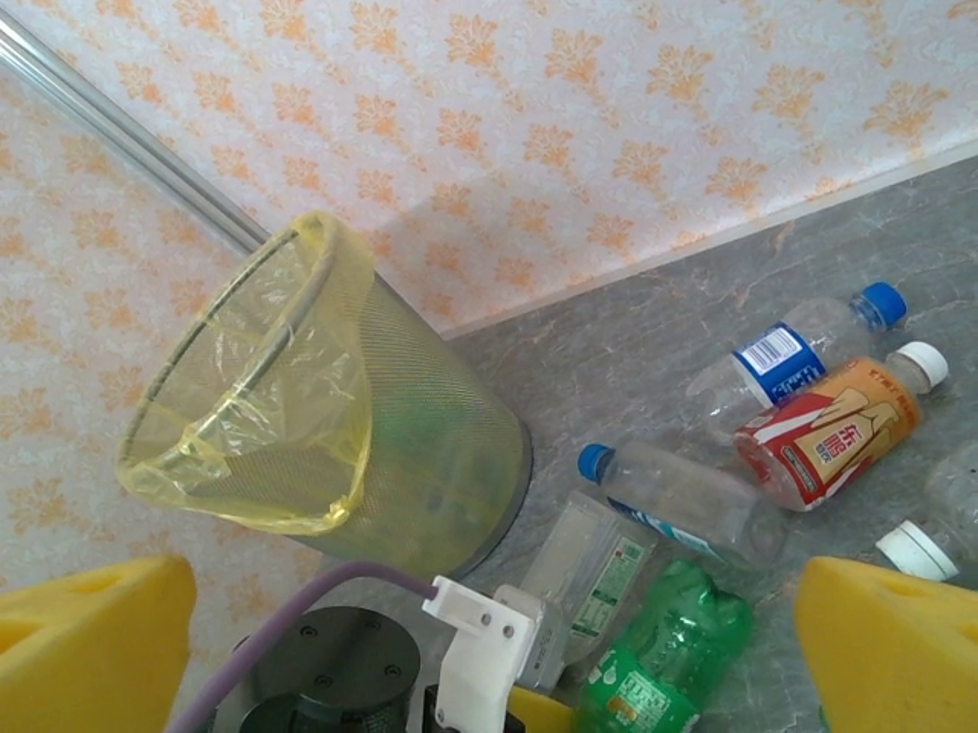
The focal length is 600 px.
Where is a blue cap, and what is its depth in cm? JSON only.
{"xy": [592, 461], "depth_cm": 47.9}
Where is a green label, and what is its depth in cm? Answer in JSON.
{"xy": [596, 611], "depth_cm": 40.4}
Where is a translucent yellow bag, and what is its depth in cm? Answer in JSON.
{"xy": [260, 396], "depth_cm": 38.0}
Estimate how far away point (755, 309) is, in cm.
52.0
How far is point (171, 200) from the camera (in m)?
0.760
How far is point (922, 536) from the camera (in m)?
0.299
